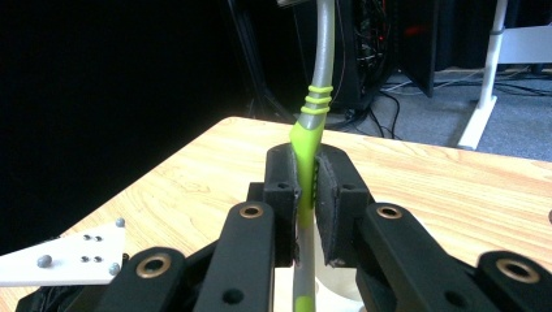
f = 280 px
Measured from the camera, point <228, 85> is 1.399 meters away.
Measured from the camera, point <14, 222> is 0.805 meters away.
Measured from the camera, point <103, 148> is 0.968 meters away.
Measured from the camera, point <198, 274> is 0.064 meters away.
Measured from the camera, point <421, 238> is 0.062 meters away.
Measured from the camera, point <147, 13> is 1.027 meters away.
